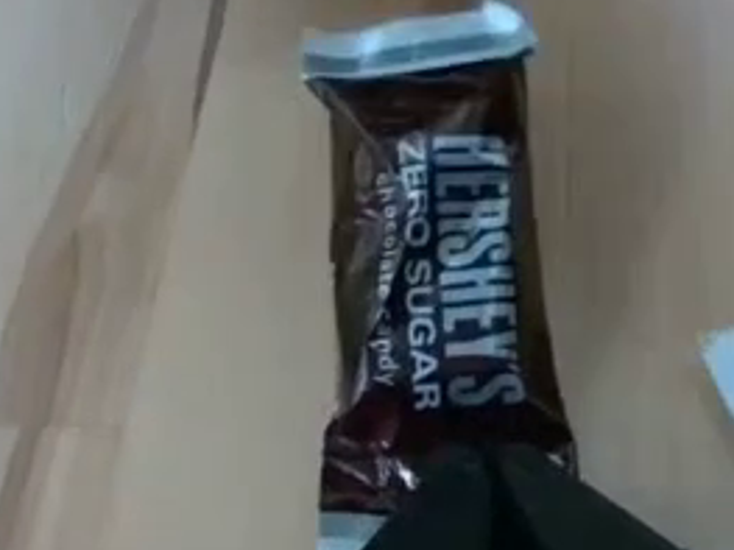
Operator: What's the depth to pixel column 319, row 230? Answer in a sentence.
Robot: The distance between the lens and pixel column 319, row 230 is 13.2cm.
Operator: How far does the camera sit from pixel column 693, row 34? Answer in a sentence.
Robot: The distance between the lens and pixel column 693, row 34 is 13.4cm.
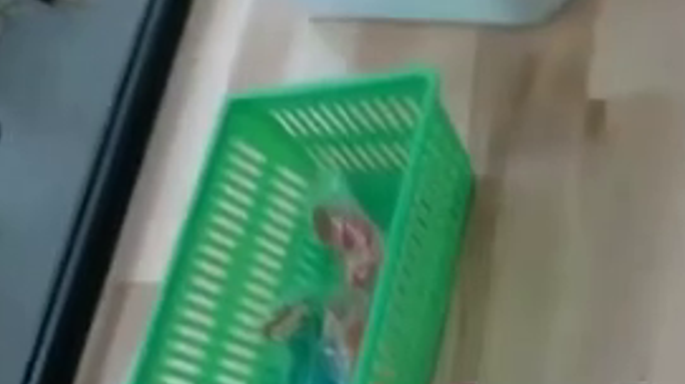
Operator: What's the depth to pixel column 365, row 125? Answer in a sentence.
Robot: The distance between the lens and pixel column 365, row 125 is 34.6cm.
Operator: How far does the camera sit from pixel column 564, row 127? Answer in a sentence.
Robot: The distance between the lens and pixel column 564, row 127 is 32.9cm.
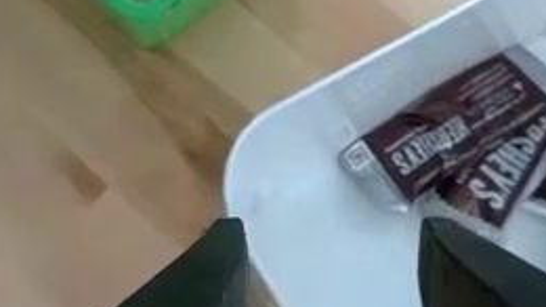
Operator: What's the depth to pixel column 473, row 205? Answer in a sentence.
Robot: The distance between the lens and pixel column 473, row 205 is 24.6cm.
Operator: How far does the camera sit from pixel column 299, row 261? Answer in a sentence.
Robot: The distance between the lens and pixel column 299, row 261 is 24.3cm.
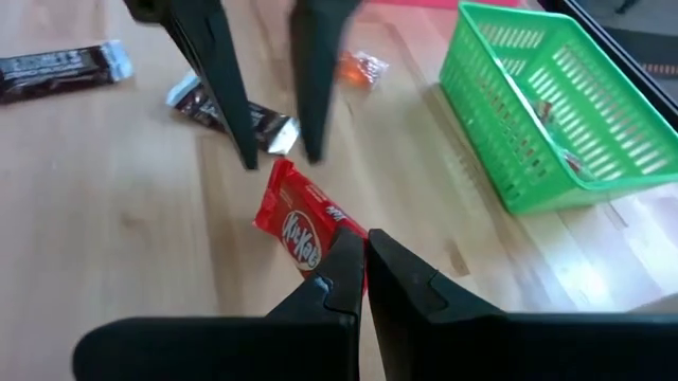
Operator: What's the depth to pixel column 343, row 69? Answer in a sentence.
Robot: The distance between the lens and pixel column 343, row 69 is 25.0cm.
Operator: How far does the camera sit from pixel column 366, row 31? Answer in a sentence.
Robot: The distance between the lens and pixel column 366, row 31 is 28.9cm.
